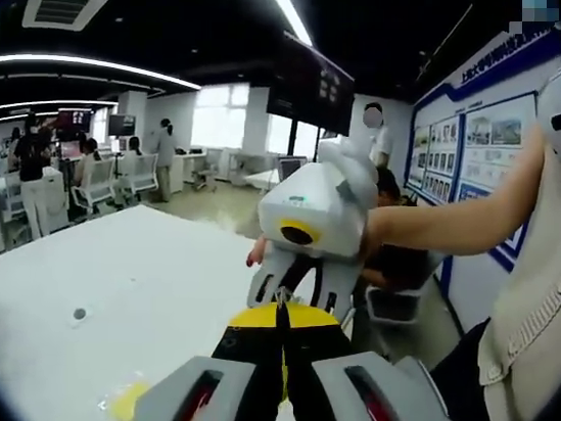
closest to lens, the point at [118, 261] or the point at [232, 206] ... The point at [118, 261].
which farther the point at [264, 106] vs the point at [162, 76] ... The point at [264, 106].
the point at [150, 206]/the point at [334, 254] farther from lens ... The point at [150, 206].
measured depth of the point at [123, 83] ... 3.77 m.
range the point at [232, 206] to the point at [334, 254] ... 3.67 m.
